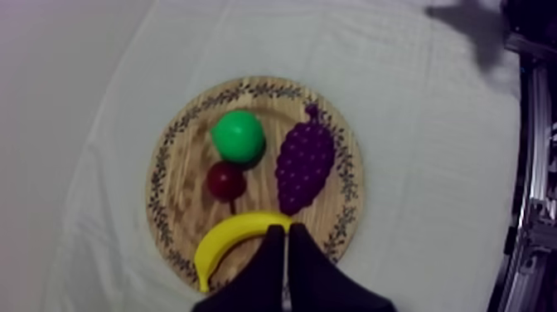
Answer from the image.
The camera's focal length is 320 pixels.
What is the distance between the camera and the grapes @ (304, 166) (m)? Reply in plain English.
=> From the viewpoint of this photo, the grapes @ (304, 166) is 0.396 m away.
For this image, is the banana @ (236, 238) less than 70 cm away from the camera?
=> yep
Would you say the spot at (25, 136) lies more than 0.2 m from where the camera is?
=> yep
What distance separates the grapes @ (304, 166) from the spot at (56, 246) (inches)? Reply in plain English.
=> The distance separating the grapes @ (304, 166) and the spot at (56, 246) is roughly 20.3 in.
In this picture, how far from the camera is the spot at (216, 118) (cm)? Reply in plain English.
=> The distance from the camera to the spot at (216, 118) is 48.8 cm.
